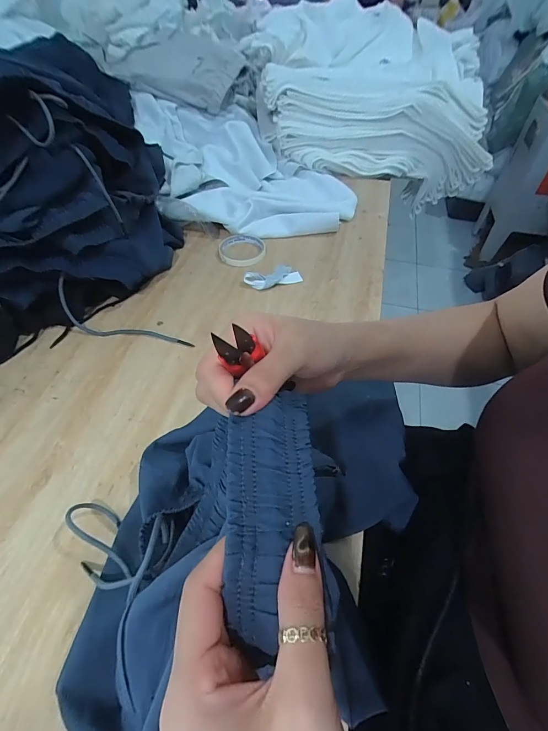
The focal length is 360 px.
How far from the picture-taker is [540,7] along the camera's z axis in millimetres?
1716

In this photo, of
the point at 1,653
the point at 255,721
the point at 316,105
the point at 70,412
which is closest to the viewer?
the point at 255,721

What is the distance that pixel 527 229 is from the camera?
175.8 centimetres

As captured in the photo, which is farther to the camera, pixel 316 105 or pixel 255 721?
pixel 316 105

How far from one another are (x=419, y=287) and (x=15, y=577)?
1.940m

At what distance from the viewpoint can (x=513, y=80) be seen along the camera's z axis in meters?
1.928

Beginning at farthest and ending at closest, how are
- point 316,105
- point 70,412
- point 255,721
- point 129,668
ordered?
point 316,105 → point 70,412 → point 129,668 → point 255,721

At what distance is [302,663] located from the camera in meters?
0.132

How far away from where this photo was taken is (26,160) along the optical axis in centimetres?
44.9

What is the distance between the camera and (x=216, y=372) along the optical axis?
0.198 meters

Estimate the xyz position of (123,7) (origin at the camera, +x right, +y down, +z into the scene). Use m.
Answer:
(-0.384, -0.912, 0.907)

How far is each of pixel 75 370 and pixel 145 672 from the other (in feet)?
1.245

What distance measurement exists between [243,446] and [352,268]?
1.785 ft

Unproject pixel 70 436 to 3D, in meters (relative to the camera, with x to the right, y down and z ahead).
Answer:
(-0.245, 0.086, 0.430)

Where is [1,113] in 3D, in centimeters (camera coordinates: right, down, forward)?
(-31.8, -29.4, 41.6)

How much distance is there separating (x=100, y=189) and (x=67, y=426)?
330 mm

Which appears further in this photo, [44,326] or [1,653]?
[44,326]

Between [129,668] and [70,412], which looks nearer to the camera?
[129,668]

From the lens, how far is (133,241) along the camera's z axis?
568 millimetres

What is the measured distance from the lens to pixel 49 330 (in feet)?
1.793

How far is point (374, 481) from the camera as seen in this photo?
38.5 cm

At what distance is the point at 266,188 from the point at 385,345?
28.10 inches

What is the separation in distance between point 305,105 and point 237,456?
35.81 inches
